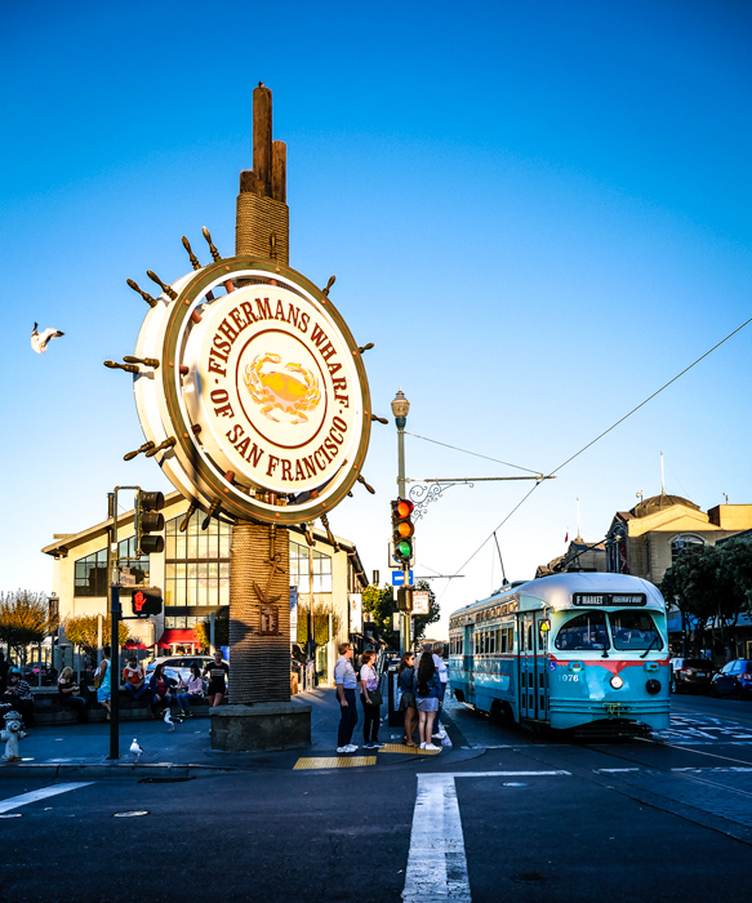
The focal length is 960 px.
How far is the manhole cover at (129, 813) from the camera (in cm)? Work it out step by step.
Opposite edges: (114, 815), (149, 813)
True size ≈ 35.3 cm
Size in pixels = √((149 - 114)² + (815 - 813)²) = 35 px
Distance from the camera = focal length · true size / size in pixels = 960 · 35.3 / 35 = 968.2 cm
